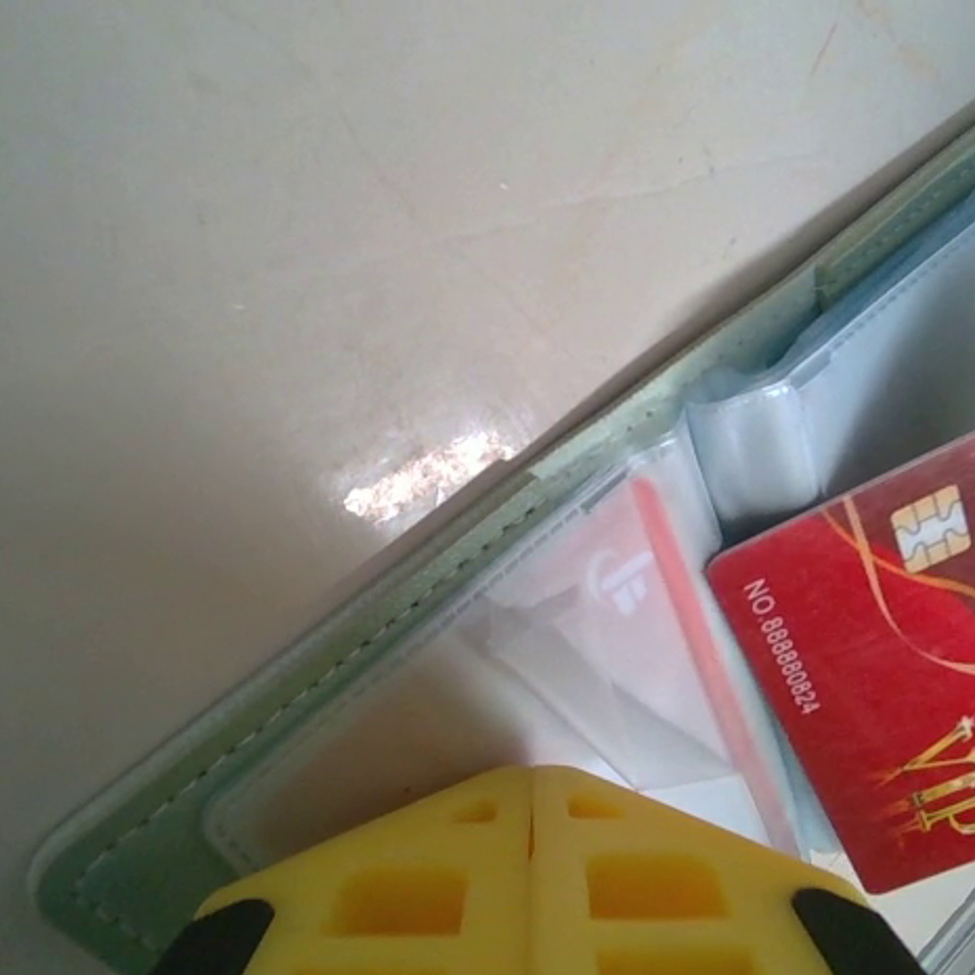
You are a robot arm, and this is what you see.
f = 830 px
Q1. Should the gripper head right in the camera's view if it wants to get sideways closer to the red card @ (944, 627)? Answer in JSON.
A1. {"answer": "yes"}

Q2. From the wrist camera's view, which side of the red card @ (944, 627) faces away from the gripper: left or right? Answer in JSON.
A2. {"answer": "right"}

